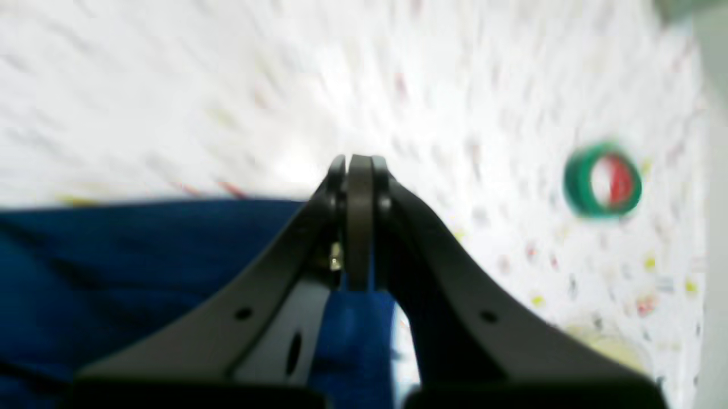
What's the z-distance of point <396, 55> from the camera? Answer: 193 millimetres.
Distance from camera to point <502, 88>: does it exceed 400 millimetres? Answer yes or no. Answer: No.
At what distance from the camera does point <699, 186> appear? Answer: 237 millimetres.
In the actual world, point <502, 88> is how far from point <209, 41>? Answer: 182 millimetres.
